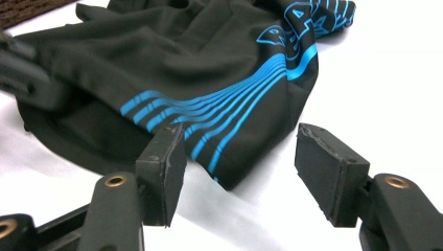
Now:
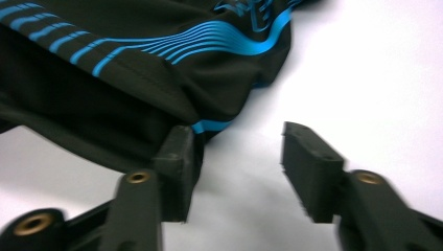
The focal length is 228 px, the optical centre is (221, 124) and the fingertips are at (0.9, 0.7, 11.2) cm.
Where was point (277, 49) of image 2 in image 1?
[306, 76]
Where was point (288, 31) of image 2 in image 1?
[316, 62]
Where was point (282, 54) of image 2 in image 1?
[311, 82]
